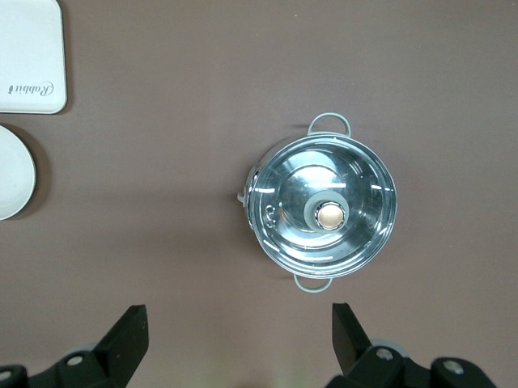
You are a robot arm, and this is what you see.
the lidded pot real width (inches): 9
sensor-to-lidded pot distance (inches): 18
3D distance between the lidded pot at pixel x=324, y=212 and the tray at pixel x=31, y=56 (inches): 25
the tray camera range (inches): 23
